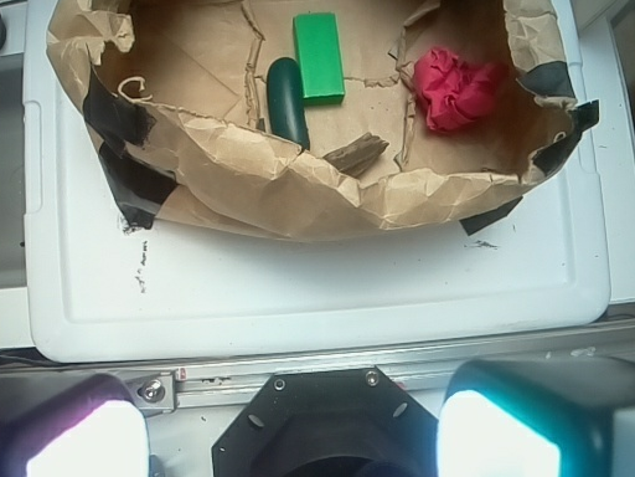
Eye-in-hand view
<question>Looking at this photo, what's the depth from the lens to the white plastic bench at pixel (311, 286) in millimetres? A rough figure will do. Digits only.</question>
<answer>278</answer>
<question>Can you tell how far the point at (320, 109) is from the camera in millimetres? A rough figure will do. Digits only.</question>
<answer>291</answer>
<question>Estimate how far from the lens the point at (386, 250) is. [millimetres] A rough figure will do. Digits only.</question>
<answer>283</answer>
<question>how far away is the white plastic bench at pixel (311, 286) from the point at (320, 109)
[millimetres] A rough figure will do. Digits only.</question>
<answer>123</answer>
